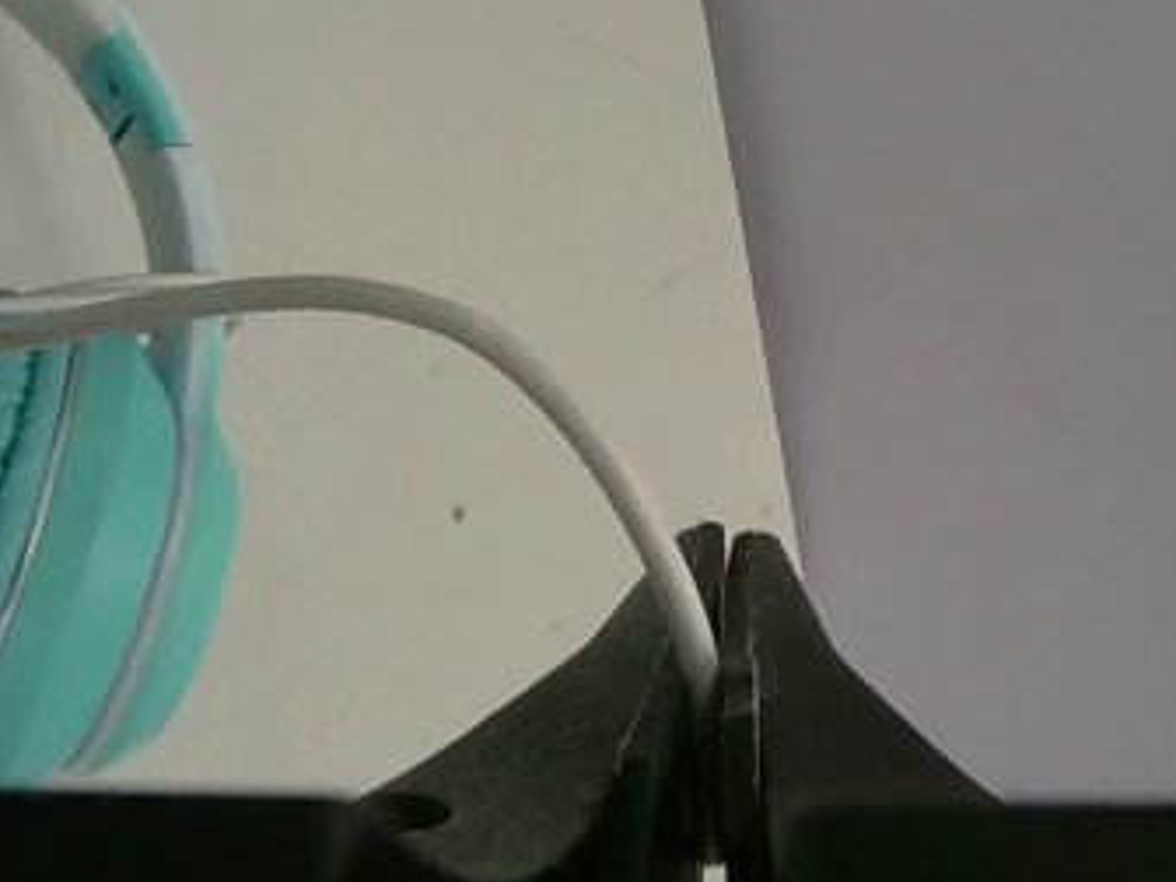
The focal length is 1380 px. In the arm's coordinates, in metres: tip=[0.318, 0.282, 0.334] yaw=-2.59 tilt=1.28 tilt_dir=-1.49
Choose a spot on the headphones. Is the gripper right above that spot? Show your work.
Headphones: at (15, 610)
Where the gripper would land: (87, 561)
Offset right in the image ≈ -0.009 m
Offset up in the image ≈ -0.007 m
Image right, in the arm's axes = (cos(yaw), sin(yaw)) = (cos(-2.59), sin(-2.59)) = (-0.852, -0.524)
Image up, in the arm's axes = (-sin(yaw), cos(yaw)) = (0.524, -0.852)
Move = offset right · image right + offset up · image up = -0.009 · (-0.852, -0.524) + (-0.007) · (0.524, -0.852) = (0.004, 0.011) m
Target = tip + move = (0.318, 0.282) + (0.004, 0.011) = (0.322, 0.293) m
Distance to move = √(0.004² + 0.011²) = 0.012 m
Lined up (within 0.02 m)? 0.012 < 0.02, so yes
